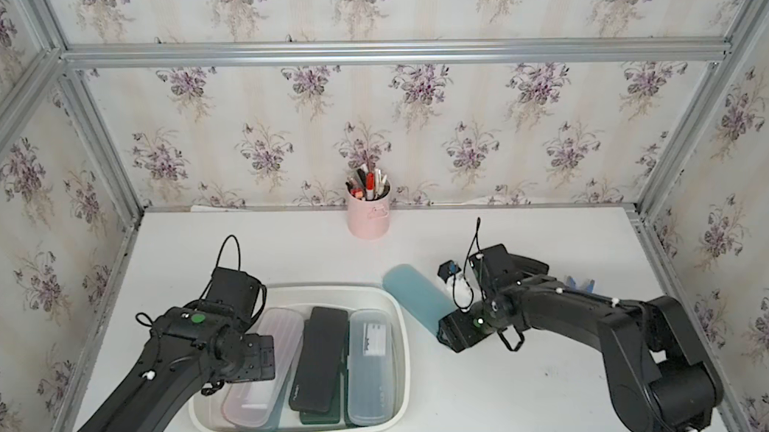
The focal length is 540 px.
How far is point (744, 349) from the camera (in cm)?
98.2
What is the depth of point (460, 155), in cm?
117.8
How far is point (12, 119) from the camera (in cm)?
80.4
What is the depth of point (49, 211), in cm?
96.7
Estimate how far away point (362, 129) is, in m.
1.127
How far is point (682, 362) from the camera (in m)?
0.556
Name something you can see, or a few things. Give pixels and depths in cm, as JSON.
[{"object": "black pencil case", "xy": [322, 344], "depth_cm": 95.5}]
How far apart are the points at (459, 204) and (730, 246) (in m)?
0.546
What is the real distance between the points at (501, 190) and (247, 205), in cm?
59.2
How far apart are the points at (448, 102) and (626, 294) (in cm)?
52.8
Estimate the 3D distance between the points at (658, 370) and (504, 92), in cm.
68.7
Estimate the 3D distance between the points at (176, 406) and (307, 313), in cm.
46.2
